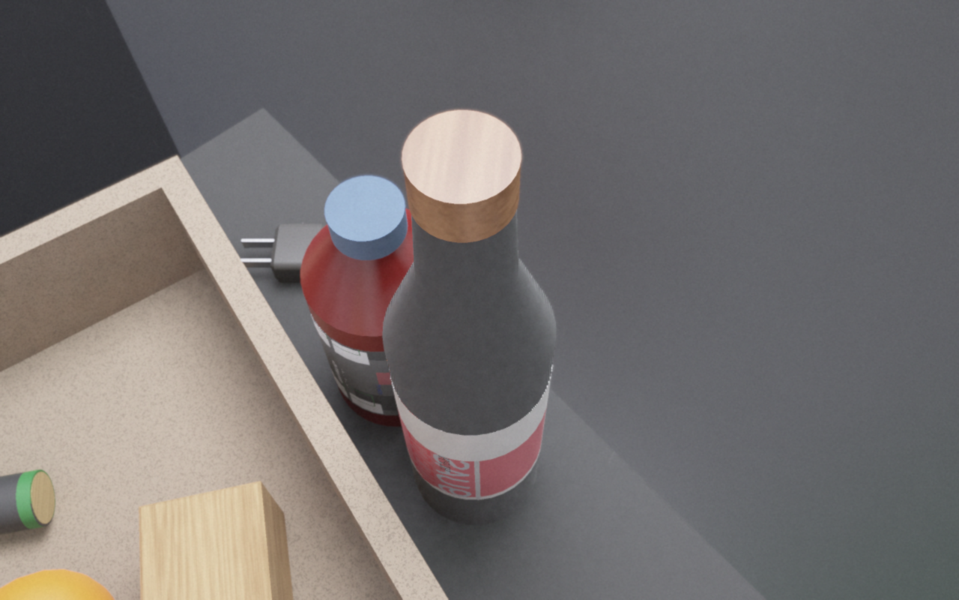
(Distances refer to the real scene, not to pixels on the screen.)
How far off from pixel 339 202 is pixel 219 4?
1.504m

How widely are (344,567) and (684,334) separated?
3.210 feet

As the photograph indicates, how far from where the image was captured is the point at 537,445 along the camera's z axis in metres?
0.357

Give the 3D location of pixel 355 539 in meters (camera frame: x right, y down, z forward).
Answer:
(-0.057, 0.110, 0.398)

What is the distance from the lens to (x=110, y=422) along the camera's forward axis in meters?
0.428

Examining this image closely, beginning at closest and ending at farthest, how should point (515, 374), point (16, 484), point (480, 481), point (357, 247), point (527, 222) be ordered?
point (515, 374) < point (357, 247) < point (480, 481) < point (16, 484) < point (527, 222)

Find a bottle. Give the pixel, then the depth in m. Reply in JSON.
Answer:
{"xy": [469, 324], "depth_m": 0.259}

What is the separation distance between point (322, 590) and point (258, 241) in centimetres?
18.8

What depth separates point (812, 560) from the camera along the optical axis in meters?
1.128

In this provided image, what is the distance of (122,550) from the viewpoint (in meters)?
0.397

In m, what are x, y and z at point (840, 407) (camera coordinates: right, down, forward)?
(0.515, 0.153, 1.234)

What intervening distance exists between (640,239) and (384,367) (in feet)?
3.484

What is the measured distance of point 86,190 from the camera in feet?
2.874

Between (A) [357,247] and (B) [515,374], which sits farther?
(A) [357,247]

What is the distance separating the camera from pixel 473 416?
28.9cm

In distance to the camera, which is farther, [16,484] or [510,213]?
[16,484]

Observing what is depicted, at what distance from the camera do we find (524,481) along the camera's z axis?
0.378m

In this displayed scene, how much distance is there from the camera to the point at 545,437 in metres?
0.425
